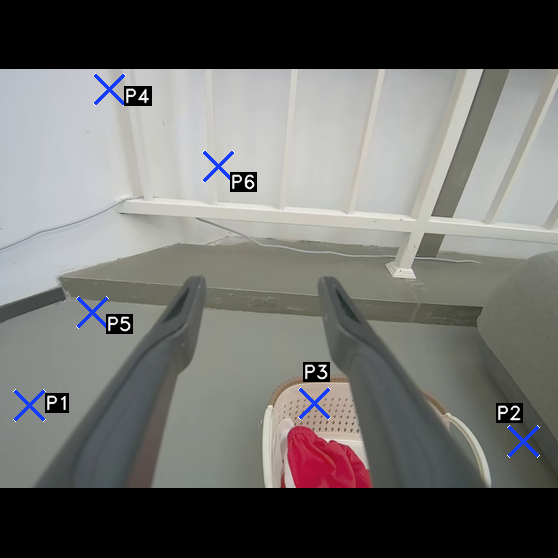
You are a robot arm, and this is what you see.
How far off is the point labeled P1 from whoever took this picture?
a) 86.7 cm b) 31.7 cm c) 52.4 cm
c)
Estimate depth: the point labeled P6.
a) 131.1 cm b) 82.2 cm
b)
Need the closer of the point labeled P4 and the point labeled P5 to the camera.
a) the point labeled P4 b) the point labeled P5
a)
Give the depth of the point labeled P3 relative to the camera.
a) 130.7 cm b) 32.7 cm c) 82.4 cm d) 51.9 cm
d)
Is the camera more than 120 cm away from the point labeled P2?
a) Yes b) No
b)
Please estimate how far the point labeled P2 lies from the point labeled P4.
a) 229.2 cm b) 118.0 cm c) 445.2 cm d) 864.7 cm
b)
